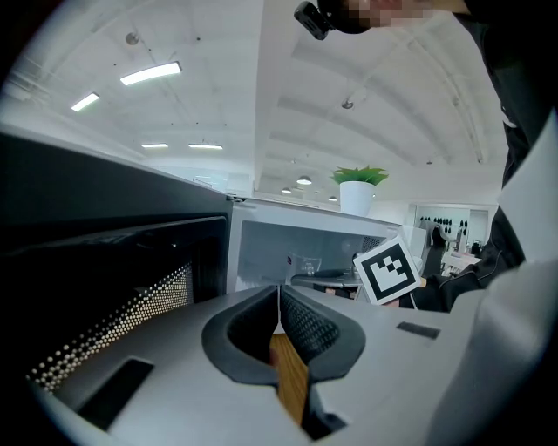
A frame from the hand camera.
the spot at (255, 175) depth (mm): 4917
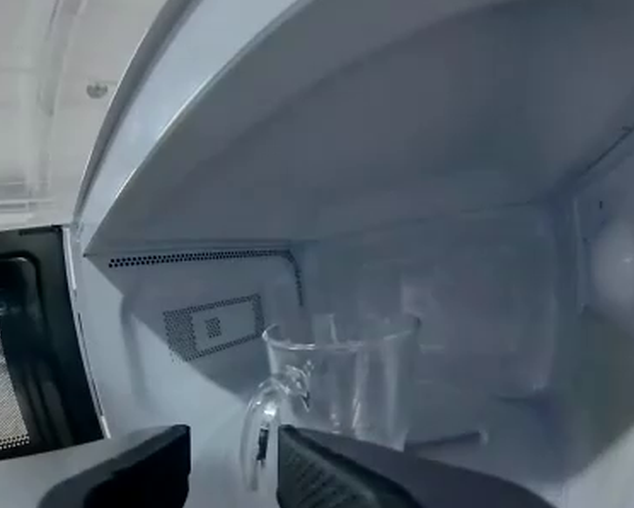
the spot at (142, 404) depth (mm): 156
